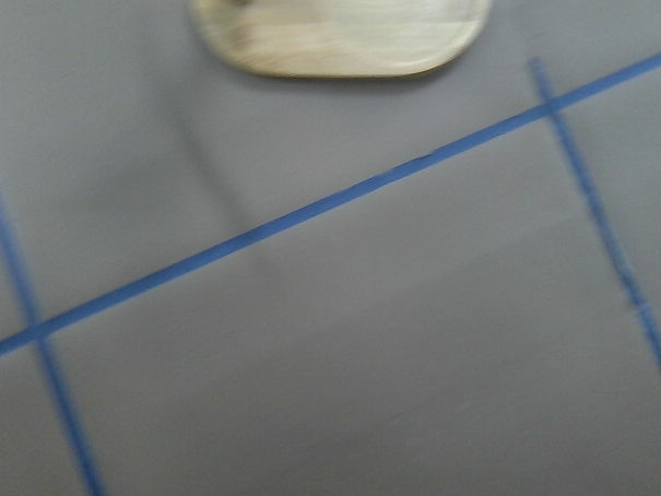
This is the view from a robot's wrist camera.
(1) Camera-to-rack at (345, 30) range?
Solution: 37.6 centimeters
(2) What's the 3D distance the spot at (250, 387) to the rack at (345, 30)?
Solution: 26.8 centimeters
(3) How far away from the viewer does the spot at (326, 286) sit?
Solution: 36.4 centimeters
